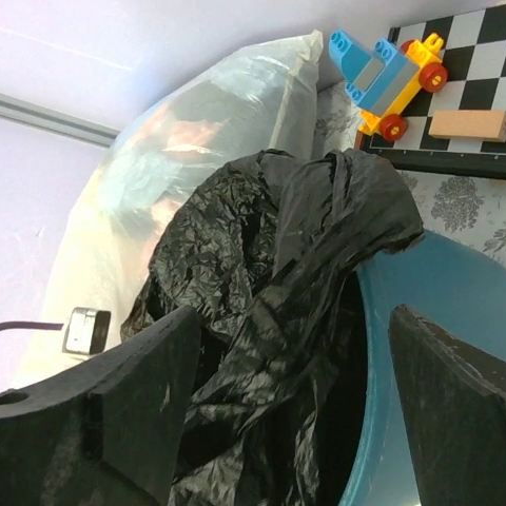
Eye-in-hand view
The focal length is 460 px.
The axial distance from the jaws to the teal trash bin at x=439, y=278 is 2.9 inches.
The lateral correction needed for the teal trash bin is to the right.
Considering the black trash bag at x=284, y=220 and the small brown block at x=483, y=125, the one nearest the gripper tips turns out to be the black trash bag.
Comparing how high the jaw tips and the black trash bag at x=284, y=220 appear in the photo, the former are lower.
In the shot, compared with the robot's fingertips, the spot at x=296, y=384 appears lower.
